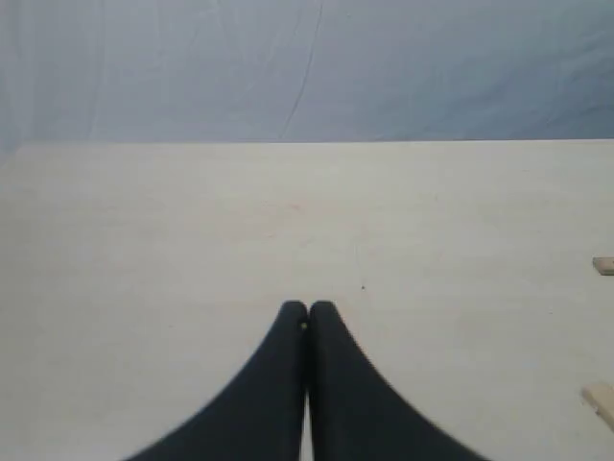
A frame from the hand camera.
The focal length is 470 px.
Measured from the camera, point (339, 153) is 66 cm away.
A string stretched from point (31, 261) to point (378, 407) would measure 47 cm.
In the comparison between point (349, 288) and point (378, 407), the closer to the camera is point (378, 407).
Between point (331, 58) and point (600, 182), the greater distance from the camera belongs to point (331, 58).
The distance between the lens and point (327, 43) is 77 cm.
